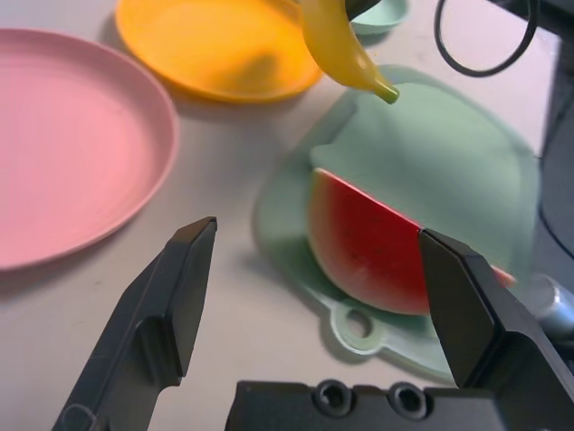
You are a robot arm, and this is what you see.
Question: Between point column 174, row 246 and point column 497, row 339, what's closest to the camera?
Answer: Point column 497, row 339

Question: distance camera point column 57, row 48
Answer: 28.3 cm

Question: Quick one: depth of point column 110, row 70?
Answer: 28.7 cm

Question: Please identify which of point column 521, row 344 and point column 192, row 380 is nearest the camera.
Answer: Point column 521, row 344

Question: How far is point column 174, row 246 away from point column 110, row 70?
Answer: 25.2 cm

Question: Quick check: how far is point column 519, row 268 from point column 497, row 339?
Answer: 25.3 cm

